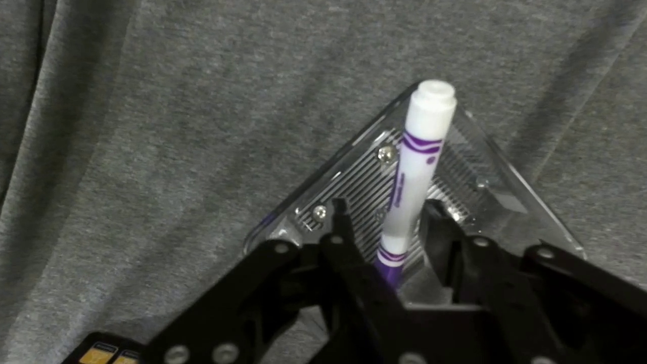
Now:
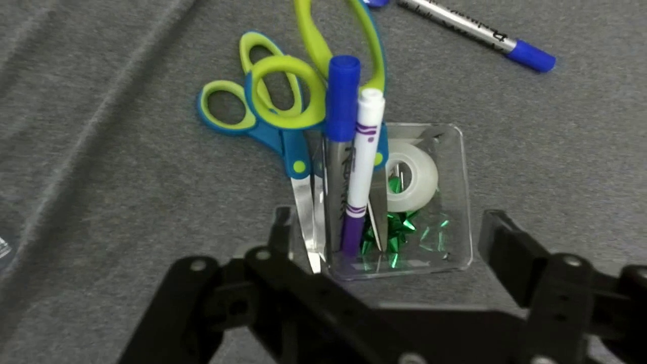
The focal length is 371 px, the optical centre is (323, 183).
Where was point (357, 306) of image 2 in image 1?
on the gripper
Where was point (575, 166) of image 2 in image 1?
out of view
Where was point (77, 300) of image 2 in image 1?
hidden
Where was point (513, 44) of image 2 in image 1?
out of view
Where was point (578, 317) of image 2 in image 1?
on the gripper
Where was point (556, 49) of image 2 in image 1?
out of view
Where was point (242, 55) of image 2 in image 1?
out of view
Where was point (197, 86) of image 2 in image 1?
out of view
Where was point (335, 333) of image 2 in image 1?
on the gripper
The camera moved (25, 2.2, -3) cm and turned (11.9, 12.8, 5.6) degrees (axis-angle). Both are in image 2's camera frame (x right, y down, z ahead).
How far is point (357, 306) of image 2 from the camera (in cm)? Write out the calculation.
Same point in image 1: it moves with the camera, so can't triangulate
Depth ~ 8.7 cm
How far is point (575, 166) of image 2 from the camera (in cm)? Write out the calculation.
Same point in image 1: out of view, so can't triangulate
Depth ~ 36.8 cm
